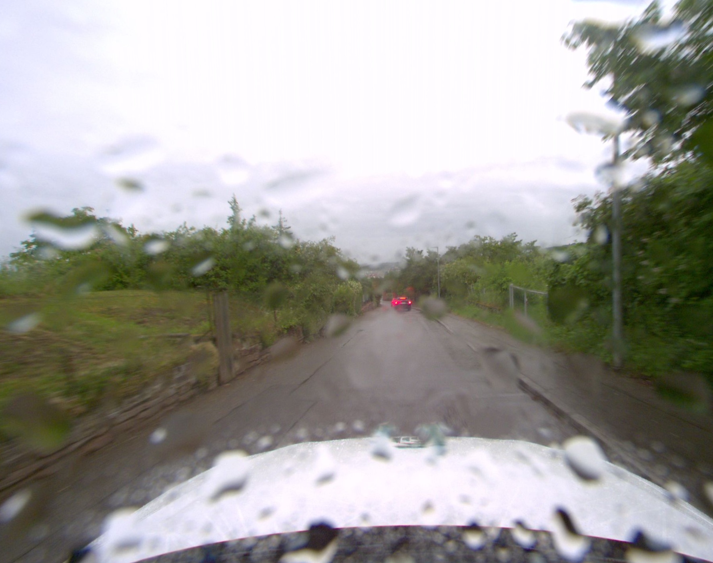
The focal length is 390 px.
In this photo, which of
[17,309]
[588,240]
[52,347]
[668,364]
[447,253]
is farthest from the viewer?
[447,253]

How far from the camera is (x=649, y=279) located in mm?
4901

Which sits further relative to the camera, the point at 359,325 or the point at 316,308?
the point at 359,325

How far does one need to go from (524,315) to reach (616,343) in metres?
6.80

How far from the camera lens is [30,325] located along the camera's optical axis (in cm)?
714

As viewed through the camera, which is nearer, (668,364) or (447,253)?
(668,364)

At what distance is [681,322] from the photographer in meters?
4.73

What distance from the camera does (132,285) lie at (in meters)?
14.9

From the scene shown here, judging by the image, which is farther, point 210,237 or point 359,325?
point 359,325

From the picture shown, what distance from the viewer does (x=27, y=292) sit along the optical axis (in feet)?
35.3

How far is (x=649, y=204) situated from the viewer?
5.95 m

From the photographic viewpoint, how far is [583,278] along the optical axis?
27.1 ft

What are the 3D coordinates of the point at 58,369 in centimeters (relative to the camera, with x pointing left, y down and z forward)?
(360, 107, 525)

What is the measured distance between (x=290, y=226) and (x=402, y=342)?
25280 millimetres

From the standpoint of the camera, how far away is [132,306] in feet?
33.5

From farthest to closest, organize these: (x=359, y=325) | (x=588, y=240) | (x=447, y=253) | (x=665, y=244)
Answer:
(x=447, y=253)
(x=359, y=325)
(x=588, y=240)
(x=665, y=244)

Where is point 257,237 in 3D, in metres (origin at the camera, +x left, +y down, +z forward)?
(3.62, -1.63, 15.41)

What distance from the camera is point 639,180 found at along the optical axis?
5.55m

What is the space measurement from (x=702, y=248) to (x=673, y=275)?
48cm

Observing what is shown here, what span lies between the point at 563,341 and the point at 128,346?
842cm

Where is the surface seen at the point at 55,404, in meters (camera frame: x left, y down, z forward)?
(2.74, 1.13, 3.95)

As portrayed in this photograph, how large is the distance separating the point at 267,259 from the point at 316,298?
3.19 metres

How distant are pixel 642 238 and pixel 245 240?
11720mm
